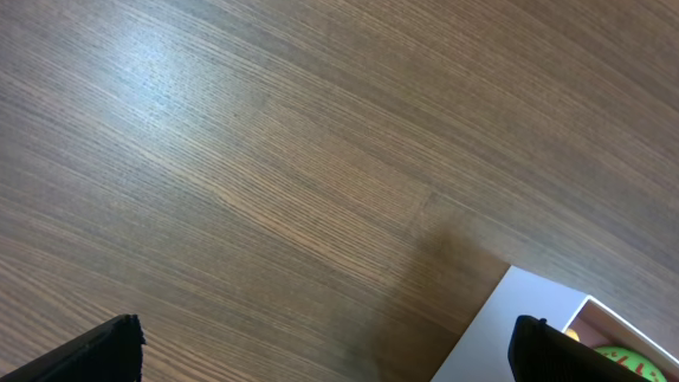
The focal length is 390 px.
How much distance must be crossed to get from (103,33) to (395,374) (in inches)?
15.11

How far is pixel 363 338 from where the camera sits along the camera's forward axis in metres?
0.340

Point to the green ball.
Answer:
(629, 366)

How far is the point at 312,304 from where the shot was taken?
1.095ft

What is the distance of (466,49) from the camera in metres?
0.350

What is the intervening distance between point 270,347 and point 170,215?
141mm

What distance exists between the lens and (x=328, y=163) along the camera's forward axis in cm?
33.4

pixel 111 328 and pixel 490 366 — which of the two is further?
pixel 490 366

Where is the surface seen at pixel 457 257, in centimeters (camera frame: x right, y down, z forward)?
(10.7, 6.0, 35.2)

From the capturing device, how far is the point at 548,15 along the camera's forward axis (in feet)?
1.181

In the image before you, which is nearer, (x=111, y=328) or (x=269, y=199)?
(x=111, y=328)

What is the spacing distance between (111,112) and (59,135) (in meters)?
0.045

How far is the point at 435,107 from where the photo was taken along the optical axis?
347 millimetres

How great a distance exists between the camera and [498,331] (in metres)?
0.315

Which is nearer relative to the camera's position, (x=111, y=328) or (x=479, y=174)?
(x=111, y=328)

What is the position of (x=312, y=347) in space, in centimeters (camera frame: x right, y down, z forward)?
(-2.4, 13.7, 33.4)

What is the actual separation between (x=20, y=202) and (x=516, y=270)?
423 millimetres

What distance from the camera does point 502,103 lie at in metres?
0.356
